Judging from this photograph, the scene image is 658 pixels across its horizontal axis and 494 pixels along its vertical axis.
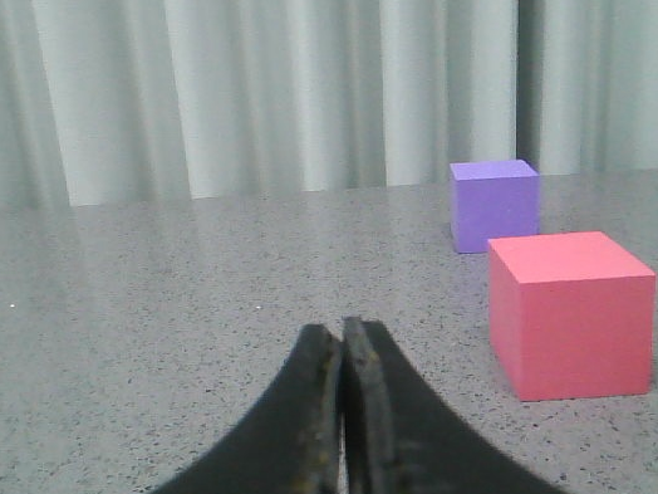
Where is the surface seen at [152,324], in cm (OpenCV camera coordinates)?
(-11.5, 5.1, 40.9)

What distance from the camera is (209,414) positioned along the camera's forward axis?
0.306 m

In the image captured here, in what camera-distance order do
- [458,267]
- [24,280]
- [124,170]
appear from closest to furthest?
1. [458,267]
2. [24,280]
3. [124,170]

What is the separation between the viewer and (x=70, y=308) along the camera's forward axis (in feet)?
1.463

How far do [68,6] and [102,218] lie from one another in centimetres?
23.1

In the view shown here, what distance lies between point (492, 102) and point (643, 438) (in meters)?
0.486

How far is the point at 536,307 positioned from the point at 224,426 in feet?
0.506

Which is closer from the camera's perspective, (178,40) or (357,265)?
(357,265)

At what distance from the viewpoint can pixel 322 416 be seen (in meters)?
0.085

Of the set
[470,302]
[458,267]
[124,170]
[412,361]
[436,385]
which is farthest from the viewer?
[124,170]

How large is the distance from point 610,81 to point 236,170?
445 millimetres

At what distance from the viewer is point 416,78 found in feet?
2.229

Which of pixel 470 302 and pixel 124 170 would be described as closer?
pixel 470 302

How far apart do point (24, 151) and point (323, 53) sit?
0.379m

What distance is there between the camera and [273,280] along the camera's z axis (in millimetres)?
462

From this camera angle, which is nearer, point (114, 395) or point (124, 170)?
point (114, 395)

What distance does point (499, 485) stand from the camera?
67 mm

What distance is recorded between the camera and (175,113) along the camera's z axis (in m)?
0.719

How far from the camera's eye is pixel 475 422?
280 millimetres

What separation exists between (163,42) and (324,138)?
0.210 metres

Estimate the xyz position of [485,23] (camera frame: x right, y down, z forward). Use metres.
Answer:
(0.168, -0.241, 0.655)

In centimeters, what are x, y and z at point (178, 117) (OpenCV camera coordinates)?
(-17.5, -15.1, 71.7)

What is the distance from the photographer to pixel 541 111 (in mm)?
688
